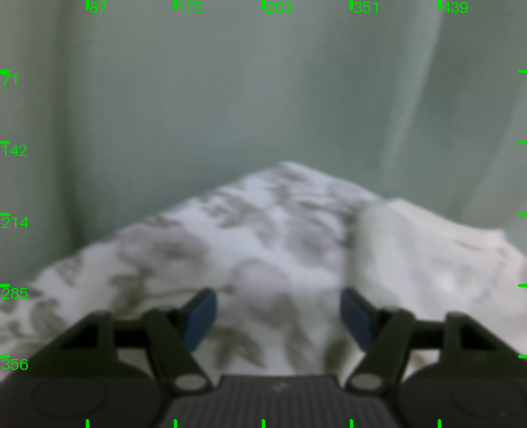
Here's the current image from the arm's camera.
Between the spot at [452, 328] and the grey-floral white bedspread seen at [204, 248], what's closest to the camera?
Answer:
spot at [452, 328]
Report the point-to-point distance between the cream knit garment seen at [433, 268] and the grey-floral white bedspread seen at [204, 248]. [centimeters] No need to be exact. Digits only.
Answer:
23
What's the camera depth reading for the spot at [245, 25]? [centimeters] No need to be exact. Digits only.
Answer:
35
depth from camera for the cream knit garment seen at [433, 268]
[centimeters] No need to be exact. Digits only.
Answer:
27
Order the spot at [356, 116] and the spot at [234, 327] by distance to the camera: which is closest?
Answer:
spot at [234, 327]
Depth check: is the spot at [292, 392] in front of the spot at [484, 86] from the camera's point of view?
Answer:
Yes.
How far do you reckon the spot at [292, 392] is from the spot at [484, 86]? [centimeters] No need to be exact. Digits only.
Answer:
36
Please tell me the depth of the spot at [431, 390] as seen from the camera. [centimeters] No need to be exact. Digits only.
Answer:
5
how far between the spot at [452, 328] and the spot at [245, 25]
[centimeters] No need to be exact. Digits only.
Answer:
41
